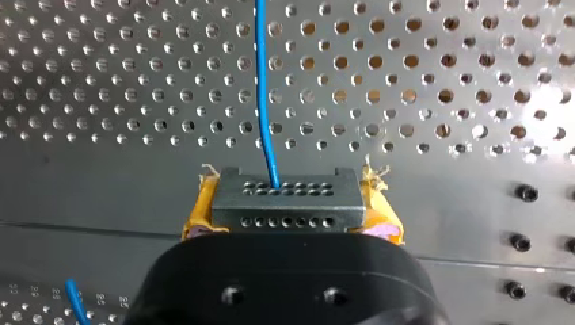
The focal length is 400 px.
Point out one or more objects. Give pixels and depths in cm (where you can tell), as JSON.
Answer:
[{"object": "blue cable", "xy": [263, 87]}, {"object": "connector", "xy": [281, 187]}, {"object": "perforated table", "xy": [419, 75], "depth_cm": 23.3}]

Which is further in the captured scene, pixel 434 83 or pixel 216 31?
pixel 216 31

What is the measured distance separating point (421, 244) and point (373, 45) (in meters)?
0.124

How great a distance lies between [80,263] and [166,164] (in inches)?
4.31

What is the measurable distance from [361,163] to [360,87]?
0.150 ft

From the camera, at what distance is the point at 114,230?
0.977 ft

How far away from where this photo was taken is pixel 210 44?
25.5 centimetres

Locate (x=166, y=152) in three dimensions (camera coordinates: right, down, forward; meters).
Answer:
(-0.082, -0.010, 0.276)

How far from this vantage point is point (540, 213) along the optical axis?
0.233m

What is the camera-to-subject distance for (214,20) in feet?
0.826

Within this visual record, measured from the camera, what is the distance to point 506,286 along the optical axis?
244 millimetres

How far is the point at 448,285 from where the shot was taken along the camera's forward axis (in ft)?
0.826

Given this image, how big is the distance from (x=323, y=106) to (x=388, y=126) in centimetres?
4.1

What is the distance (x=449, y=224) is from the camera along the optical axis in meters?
0.245

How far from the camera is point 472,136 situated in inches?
9.17

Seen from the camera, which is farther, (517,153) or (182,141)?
(182,141)

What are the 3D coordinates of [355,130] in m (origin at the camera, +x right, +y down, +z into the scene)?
(0.042, -0.022, 0.246)

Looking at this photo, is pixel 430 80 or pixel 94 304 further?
pixel 94 304
